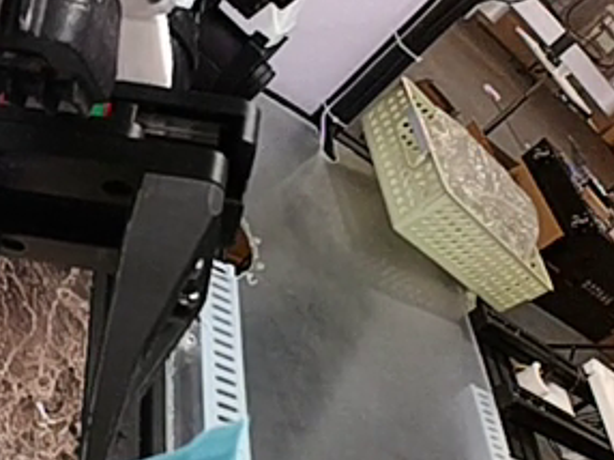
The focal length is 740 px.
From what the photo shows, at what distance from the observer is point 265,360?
21.89 inches

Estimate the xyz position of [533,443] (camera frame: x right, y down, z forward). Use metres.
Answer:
(0.270, 0.243, 0.813)

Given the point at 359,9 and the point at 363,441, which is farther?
the point at 359,9

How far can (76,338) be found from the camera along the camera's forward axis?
0.436 m

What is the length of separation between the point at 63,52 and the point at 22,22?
0.047ft

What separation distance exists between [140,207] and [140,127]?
0.074 ft

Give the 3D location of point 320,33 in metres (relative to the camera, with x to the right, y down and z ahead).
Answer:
(0.020, -0.228, 0.844)

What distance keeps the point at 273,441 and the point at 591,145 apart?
413.4 centimetres

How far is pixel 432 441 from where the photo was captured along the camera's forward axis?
0.659 meters

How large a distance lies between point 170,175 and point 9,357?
26.6cm

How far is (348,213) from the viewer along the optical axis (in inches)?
32.28

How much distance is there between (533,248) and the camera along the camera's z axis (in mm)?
937

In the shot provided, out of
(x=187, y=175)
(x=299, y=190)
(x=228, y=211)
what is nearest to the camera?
(x=187, y=175)

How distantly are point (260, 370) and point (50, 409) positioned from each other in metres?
0.190

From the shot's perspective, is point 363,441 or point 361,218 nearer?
point 363,441

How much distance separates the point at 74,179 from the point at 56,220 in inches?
1.42

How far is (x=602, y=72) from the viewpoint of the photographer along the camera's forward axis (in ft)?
2.679

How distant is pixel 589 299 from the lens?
362.3cm

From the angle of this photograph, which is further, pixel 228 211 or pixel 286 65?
pixel 286 65

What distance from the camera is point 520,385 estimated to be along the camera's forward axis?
0.833 meters

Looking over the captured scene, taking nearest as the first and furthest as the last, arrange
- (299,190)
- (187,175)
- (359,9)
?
(187,175), (299,190), (359,9)

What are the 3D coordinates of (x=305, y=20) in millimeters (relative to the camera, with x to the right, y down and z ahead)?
(3, -240, 829)

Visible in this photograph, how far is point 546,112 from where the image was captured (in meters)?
4.201
